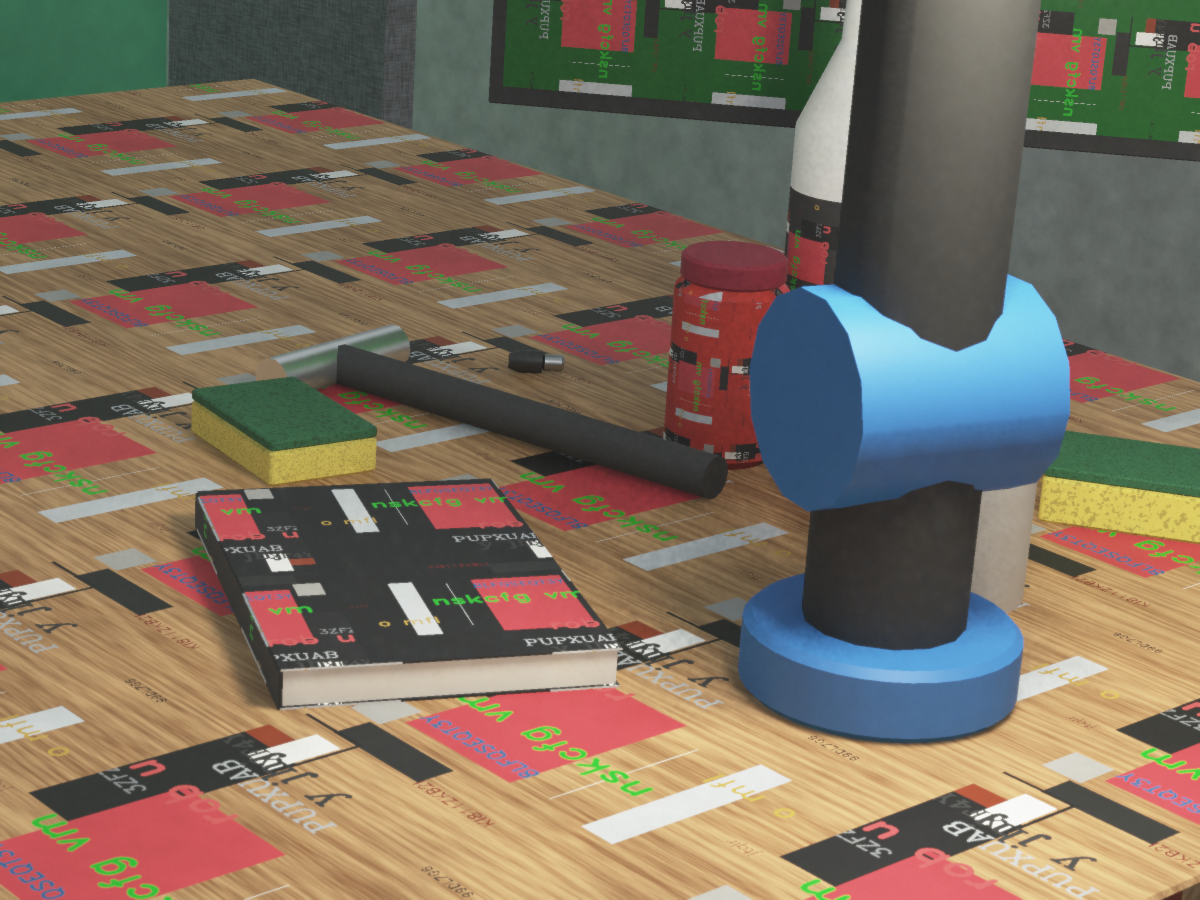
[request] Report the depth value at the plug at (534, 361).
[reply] 1.67 metres
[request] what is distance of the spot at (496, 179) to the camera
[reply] 2.19 metres
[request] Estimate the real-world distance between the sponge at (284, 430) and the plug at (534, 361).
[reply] 0.25 metres
